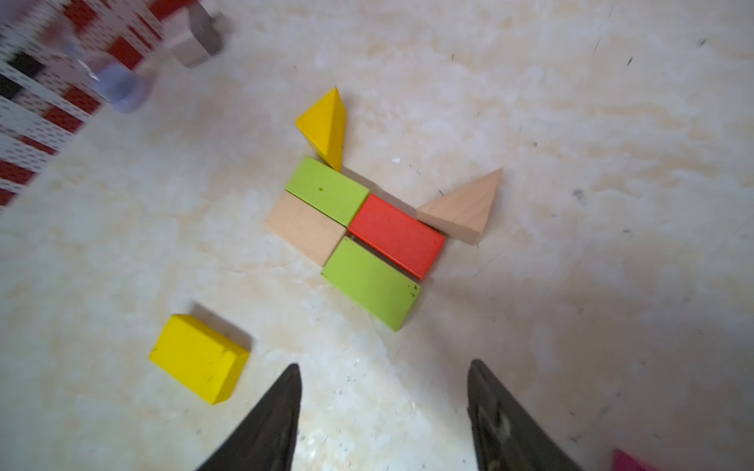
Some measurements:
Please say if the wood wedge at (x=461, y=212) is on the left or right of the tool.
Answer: right
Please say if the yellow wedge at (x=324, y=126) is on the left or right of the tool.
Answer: left
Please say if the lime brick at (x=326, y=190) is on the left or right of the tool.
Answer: left
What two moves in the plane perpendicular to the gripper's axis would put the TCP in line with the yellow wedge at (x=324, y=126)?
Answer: 41 millimetres left and 66 millimetres up
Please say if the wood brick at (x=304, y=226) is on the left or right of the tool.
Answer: left
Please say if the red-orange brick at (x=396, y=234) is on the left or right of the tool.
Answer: right
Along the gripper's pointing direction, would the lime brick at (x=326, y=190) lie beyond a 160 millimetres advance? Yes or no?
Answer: no
